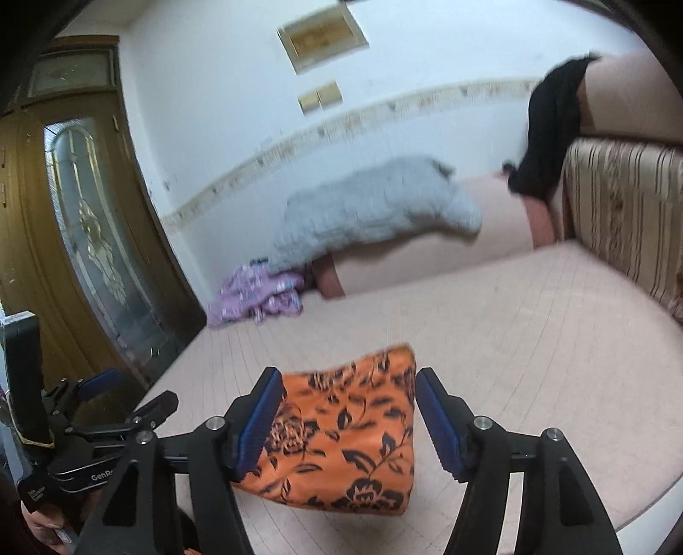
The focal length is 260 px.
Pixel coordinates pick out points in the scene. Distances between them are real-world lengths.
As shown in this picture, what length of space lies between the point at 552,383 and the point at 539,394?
0.03 m

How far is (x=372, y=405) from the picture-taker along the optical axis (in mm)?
327

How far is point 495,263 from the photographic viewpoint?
2.212 ft

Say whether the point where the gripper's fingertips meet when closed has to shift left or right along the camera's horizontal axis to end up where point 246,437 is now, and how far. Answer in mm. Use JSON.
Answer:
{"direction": "left", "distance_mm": 35}

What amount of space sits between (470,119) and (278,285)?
95.6 cm

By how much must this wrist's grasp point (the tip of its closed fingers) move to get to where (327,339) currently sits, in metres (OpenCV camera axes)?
(-0.047, 0.056, 0.500)

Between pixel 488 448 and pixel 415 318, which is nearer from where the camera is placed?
pixel 488 448

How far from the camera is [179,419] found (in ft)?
1.64

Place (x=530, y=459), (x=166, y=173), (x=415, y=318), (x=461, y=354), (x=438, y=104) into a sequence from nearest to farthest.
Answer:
(x=530, y=459) → (x=461, y=354) → (x=415, y=318) → (x=438, y=104) → (x=166, y=173)

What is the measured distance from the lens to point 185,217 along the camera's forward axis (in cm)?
122.2

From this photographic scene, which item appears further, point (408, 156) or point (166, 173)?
point (166, 173)

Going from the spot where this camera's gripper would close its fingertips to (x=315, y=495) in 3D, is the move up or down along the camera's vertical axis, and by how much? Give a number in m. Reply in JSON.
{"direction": "down", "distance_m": 0.174}

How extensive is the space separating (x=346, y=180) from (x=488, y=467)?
95.0 cm

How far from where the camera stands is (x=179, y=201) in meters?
1.18

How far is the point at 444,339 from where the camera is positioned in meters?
0.48

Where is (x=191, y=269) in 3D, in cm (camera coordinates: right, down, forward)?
(-90.0, -18.7, 134.1)

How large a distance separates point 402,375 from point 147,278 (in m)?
1.34

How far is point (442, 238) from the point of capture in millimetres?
712

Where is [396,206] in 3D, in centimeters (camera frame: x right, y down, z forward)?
(13.7, -25.9, 68.0)

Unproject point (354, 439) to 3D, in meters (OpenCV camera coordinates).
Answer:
(0.010, 0.165, 0.284)

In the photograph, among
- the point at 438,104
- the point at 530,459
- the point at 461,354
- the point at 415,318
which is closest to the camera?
the point at 530,459

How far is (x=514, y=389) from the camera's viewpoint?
314 millimetres

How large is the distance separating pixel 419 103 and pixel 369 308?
816 millimetres

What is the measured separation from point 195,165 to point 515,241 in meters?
1.44

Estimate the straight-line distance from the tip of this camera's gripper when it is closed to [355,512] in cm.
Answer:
21.3

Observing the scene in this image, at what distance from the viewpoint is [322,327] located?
69.3 cm

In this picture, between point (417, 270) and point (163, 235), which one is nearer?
point (417, 270)
